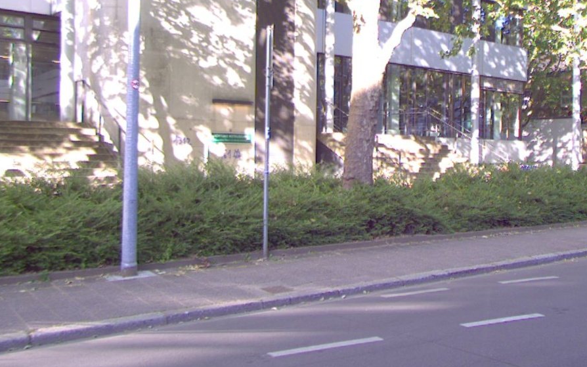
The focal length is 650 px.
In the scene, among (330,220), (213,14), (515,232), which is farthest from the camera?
(213,14)

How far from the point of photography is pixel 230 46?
18146 mm

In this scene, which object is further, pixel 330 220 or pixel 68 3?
pixel 68 3

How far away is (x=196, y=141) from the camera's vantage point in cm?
1770

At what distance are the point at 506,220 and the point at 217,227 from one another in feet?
22.1

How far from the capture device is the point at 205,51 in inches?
698

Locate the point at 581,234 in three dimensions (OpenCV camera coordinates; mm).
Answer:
(5679, 982, 12427)

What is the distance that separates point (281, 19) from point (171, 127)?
182 inches

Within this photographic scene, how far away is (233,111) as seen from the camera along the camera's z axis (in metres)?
18.3

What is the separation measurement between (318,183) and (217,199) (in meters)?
1.98

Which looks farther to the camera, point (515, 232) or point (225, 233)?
point (515, 232)

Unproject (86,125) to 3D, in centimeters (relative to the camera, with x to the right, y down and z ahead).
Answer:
(-515, -141, 1690)

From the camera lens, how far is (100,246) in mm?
8363

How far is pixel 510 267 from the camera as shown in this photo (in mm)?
9542

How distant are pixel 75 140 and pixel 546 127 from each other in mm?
35020

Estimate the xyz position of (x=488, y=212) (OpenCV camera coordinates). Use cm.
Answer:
(383, 55, 1256)

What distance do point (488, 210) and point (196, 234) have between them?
6114 millimetres

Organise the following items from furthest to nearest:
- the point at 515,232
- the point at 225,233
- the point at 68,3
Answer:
the point at 68,3
the point at 515,232
the point at 225,233

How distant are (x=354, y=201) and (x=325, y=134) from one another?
1028cm

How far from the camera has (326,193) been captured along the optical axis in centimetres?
1117

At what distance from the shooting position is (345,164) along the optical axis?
11419mm

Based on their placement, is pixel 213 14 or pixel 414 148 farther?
pixel 414 148

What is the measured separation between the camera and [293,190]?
1074 cm
